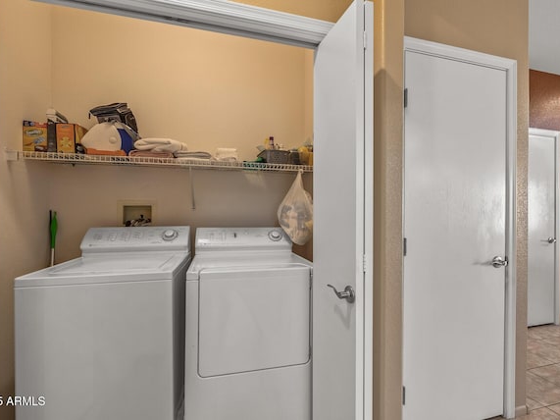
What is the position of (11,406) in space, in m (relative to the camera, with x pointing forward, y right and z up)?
(1.72, -1.47, -1.07)

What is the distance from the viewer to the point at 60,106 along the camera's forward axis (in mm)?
2160

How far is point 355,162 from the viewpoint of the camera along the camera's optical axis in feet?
3.53

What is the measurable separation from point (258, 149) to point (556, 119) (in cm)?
341

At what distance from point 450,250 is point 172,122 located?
6.89 feet

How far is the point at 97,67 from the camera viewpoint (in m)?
2.21

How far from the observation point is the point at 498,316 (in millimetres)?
1812

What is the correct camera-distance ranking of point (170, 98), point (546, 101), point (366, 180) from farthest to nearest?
1. point (546, 101)
2. point (170, 98)
3. point (366, 180)

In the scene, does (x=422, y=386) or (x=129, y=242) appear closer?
(x=422, y=386)

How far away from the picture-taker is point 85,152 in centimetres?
197

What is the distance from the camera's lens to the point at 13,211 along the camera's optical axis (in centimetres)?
172

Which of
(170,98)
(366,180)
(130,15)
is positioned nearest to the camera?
(366,180)

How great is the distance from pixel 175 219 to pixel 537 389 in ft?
9.57

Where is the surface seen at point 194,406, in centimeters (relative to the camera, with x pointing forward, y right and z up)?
(158, -44, -101)

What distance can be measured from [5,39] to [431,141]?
2.32 metres

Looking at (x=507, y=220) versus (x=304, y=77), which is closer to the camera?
(x=507, y=220)

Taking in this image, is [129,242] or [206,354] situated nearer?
[206,354]

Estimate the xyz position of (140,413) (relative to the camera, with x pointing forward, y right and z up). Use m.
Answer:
(1.54, -0.69, -1.01)

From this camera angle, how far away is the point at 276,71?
2557 millimetres

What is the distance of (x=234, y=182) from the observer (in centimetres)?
246

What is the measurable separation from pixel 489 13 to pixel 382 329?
195 cm

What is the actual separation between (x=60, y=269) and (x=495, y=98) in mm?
2676

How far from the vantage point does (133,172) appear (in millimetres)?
2279
